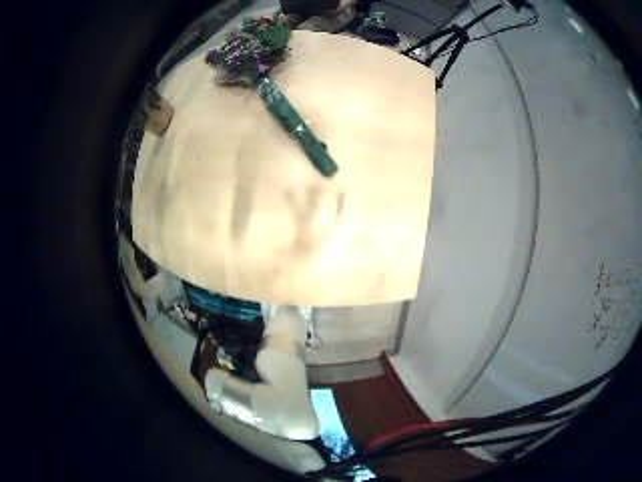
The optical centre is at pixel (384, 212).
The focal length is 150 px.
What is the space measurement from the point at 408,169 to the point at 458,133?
765 mm

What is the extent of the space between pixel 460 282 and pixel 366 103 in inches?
36.27

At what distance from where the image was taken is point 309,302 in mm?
291

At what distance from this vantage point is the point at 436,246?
0.976 meters

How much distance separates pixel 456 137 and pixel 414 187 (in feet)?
2.534

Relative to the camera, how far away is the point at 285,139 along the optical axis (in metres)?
0.265

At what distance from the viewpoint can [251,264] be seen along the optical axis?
242mm

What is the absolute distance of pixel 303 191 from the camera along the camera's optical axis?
11.25 inches

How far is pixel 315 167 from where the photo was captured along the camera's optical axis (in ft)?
0.960

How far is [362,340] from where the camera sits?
3.376 feet

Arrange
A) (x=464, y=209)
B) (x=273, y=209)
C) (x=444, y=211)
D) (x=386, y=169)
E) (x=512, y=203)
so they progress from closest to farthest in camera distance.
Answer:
(x=273, y=209) < (x=386, y=169) < (x=512, y=203) < (x=464, y=209) < (x=444, y=211)

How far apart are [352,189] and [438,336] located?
3.557ft

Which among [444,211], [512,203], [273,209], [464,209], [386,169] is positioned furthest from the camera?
[444,211]

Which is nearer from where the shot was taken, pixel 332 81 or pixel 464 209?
pixel 332 81

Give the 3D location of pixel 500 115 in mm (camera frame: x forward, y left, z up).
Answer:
(584, -616, 518)

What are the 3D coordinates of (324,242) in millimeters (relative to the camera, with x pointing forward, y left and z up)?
(304, 131, -63)

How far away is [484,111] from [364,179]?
2.867 ft

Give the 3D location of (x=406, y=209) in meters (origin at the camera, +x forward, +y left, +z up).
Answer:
(0.378, -0.053, 0.006)

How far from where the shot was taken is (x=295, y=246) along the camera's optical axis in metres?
0.282

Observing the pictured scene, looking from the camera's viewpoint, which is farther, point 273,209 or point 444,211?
point 444,211

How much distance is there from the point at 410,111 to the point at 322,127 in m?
0.250

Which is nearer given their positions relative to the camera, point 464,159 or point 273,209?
point 273,209

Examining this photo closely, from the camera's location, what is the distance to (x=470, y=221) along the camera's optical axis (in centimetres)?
75.4
